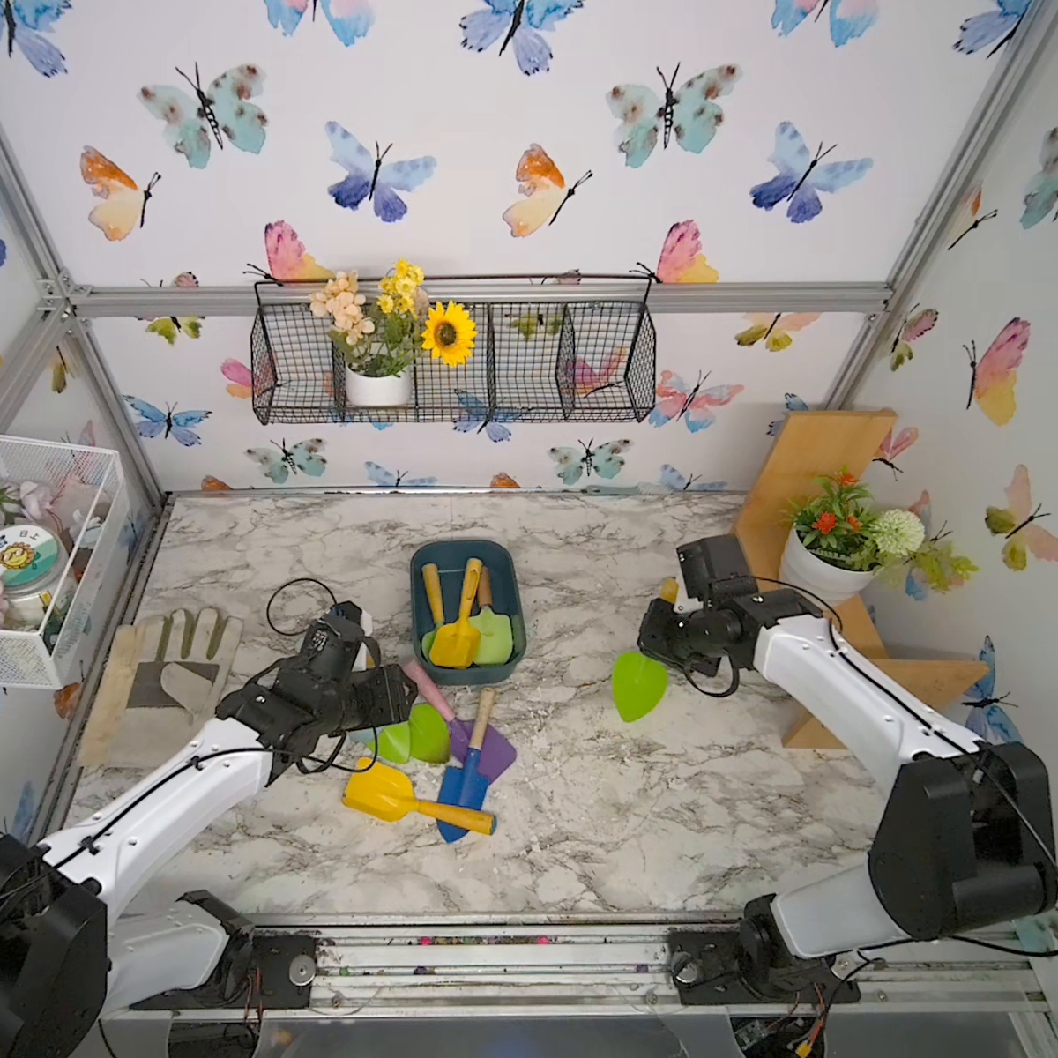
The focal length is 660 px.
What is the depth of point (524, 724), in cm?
95.2
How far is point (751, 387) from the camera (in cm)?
109.5
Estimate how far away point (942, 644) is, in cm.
94.2
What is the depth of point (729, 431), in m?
1.114
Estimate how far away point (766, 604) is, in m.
0.631
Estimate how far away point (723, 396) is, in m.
1.111
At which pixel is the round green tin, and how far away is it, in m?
(25, 558), 0.668 m
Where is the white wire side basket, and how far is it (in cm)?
(10, 575), 65.5 cm
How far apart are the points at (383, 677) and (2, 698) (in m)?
0.518
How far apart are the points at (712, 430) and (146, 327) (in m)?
0.938
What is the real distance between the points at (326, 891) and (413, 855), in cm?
11.3
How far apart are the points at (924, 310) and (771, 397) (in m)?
0.232
